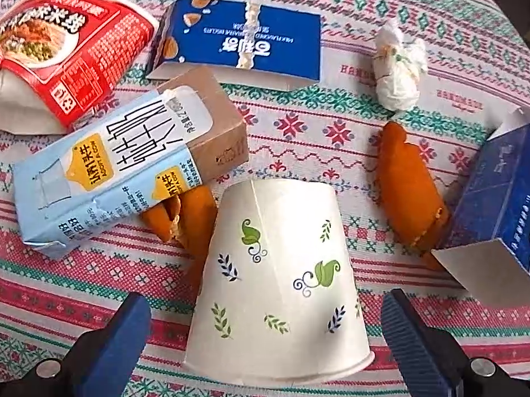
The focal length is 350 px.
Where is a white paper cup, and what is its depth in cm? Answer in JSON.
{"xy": [277, 316], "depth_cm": 12.5}
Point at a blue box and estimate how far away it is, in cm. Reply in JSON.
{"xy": [502, 244], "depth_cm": 12.8}
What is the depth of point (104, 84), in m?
0.180
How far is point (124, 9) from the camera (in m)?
0.180
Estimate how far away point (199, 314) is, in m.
0.138
